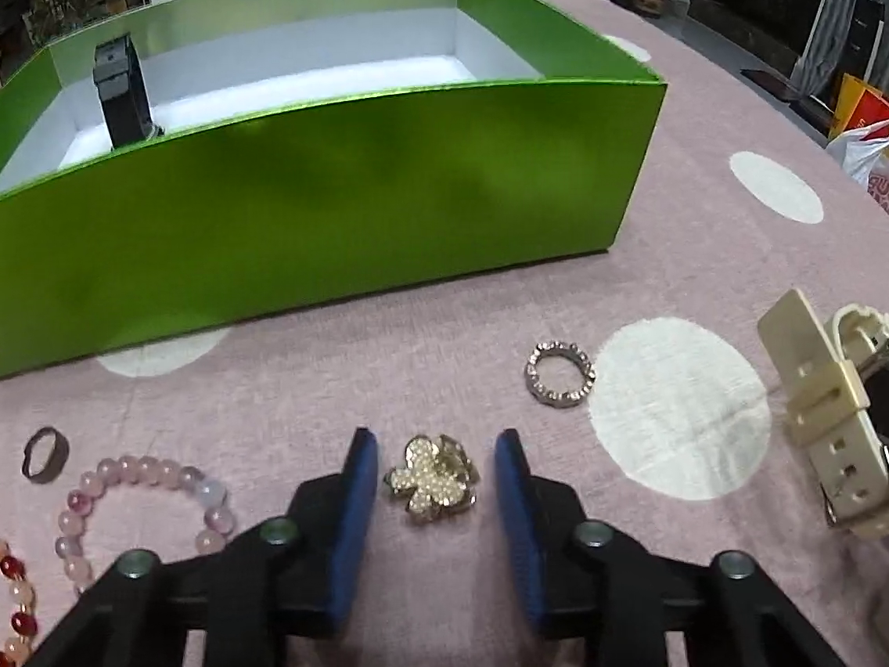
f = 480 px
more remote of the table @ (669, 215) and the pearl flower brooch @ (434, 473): table
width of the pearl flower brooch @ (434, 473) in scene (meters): 0.02
